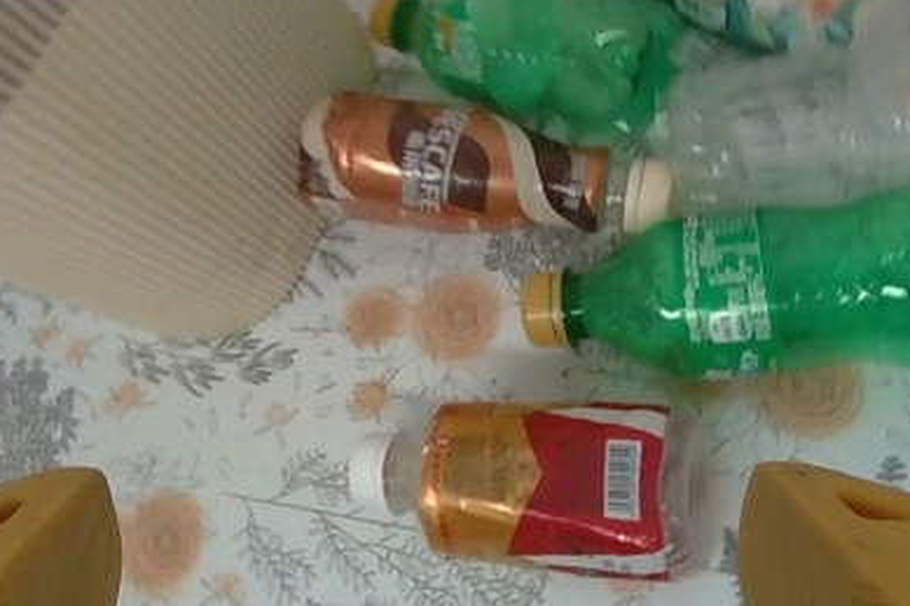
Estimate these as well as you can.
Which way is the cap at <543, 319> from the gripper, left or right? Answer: Should be right.
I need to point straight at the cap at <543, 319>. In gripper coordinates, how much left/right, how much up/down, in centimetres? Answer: The alignment correction needed for the cap at <543, 319> in the gripper's own frame is 4.5 centimetres right and 13.2 centimetres down.
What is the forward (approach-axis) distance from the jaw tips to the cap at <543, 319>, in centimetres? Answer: About 22.3 centimetres along the axis.
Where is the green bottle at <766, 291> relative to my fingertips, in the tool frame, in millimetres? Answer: It's 114 millimetres right, 99 millimetres down and 192 millimetres forward.
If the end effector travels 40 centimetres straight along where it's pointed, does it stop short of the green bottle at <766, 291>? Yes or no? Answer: no
